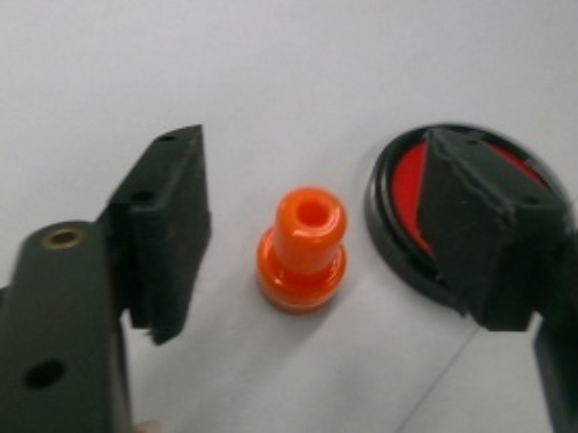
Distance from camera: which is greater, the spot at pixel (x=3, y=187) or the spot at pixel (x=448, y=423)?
the spot at pixel (x=3, y=187)

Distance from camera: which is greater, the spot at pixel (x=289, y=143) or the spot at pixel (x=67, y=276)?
the spot at pixel (x=289, y=143)

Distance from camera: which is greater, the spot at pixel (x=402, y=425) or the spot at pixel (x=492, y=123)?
the spot at pixel (x=492, y=123)

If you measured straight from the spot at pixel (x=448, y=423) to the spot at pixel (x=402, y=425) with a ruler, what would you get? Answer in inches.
0.5 inches

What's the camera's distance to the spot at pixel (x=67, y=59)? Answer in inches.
7.0 inches

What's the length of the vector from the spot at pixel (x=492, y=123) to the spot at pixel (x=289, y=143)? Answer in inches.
3.4 inches

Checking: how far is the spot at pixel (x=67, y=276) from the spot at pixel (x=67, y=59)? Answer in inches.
5.6 inches

